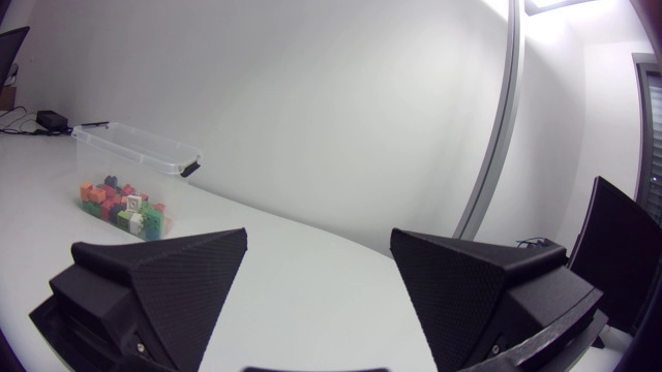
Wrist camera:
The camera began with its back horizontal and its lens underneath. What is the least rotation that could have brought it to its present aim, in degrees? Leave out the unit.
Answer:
79
